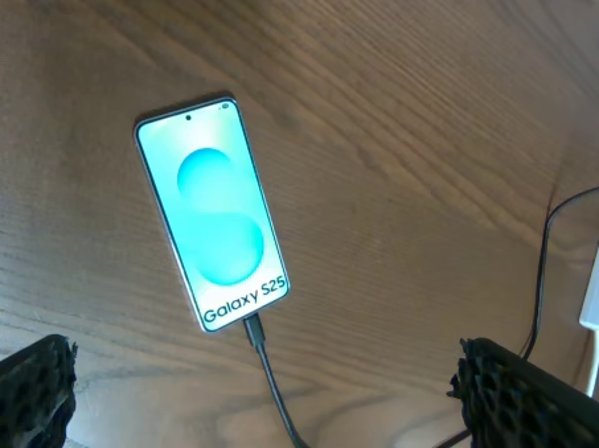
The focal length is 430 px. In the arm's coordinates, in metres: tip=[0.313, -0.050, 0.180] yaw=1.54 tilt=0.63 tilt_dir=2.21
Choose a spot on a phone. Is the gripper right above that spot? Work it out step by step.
Phone: pixel (192, 138)
Going straight down, the gripper lands at: (110, 243)
Error right in the picture ≈ 0.049 m
Error up in the picture ≈ 0.064 m
Picture right, in the arm's axes = (cos(yaw), sin(yaw)) = (cos(1.54), sin(1.54)) = (0.031, 1.000)
Picture up, in the arm's axes = (-sin(yaw), cos(yaw)) = (-1.000, 0.031)
Move = error right × picture right + error up × picture up = 0.049 × (0.031, 1.000) + 0.064 × (-1.000, 0.031) = (-0.062, 0.051) m
Goal = tip + move = (0.313, -0.050) + (-0.062, 0.051) = (0.251, 0.001) m
Length of the move = √((-0.062)² + 0.051²) = 0.080 m
Lined up (within 0.02 m)? 0.080 ≥ 0.02, so no
